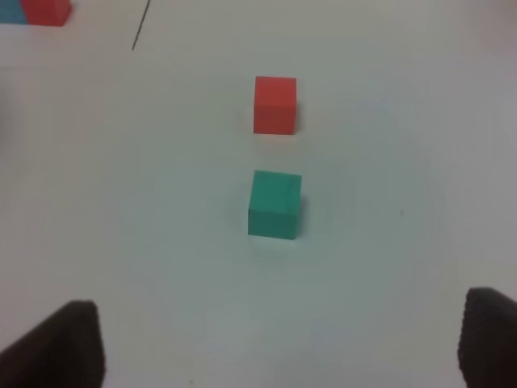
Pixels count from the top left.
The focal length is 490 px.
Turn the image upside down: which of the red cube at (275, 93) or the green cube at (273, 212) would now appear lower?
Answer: the red cube
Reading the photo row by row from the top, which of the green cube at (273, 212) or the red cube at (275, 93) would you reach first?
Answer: the red cube
